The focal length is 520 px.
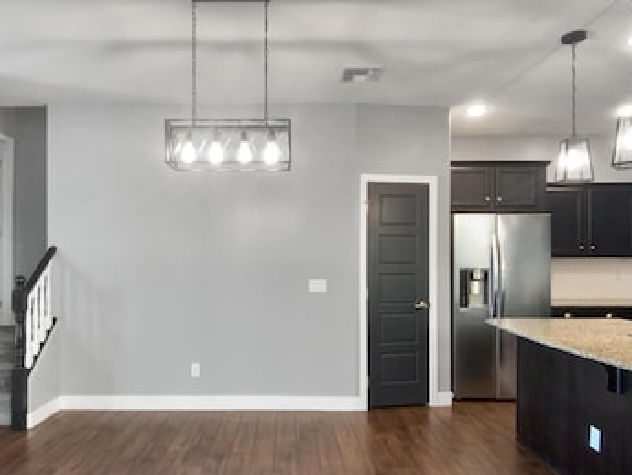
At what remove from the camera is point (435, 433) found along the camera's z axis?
4239mm

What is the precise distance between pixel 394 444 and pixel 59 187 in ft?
12.4

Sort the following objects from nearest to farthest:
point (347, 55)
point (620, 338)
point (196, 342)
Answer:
point (620, 338) < point (347, 55) < point (196, 342)

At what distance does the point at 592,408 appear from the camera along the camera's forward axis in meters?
3.15

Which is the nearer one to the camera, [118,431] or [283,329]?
[118,431]

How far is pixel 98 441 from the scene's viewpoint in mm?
3861

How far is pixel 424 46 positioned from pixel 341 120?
1408mm

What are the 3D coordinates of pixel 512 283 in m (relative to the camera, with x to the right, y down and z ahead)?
(1.96, 0.49, 5.40)

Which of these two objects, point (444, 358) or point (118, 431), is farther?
point (444, 358)

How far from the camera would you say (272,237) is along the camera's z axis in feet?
16.2

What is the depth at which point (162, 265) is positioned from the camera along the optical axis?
485cm

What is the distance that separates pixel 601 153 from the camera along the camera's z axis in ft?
21.6

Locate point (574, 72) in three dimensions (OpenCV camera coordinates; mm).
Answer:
(2015, -1276, 4399)

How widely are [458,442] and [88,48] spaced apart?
3994mm

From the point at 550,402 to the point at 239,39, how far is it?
3236mm

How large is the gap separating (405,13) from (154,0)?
1.47 metres

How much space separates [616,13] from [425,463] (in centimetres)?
311

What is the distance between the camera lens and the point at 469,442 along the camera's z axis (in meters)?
4.04

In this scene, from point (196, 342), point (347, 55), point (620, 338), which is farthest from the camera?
point (196, 342)

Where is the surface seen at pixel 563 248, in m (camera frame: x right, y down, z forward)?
(2.84, 0.16, 6.28)

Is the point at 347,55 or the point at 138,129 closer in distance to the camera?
the point at 347,55

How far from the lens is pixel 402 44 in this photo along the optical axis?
3721 mm

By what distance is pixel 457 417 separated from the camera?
15.5 feet
